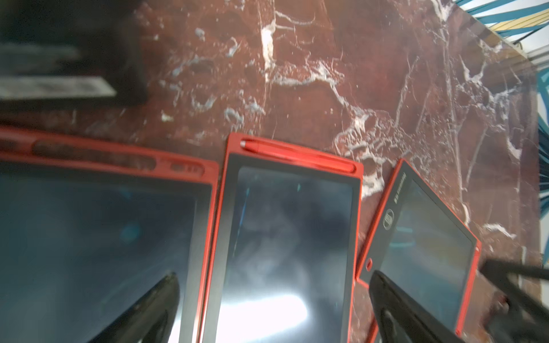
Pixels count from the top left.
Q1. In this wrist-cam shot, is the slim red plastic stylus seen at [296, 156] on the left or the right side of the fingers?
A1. right

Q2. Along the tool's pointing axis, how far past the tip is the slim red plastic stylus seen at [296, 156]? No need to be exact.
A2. about 10 cm

